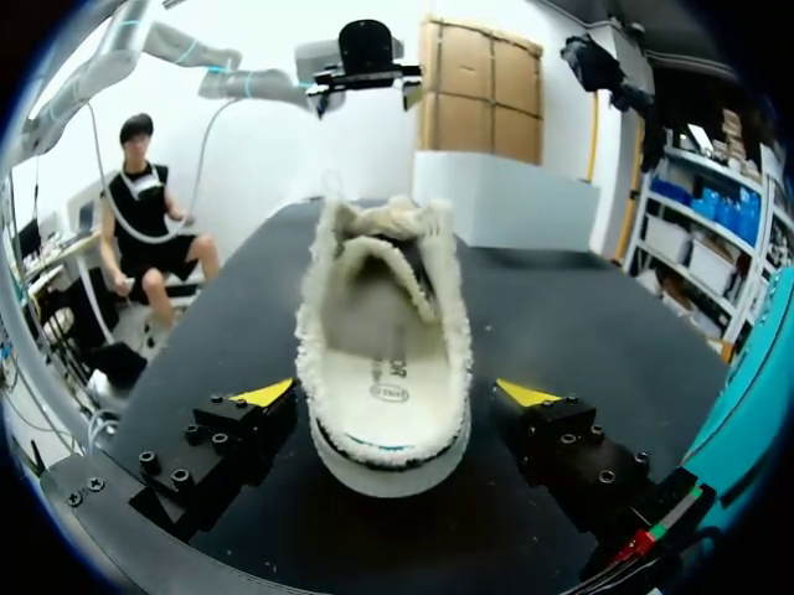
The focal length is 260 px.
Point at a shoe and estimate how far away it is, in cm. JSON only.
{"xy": [387, 348], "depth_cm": 13.9}
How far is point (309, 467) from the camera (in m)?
0.10
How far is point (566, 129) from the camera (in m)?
1.10
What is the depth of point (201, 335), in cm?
17.7
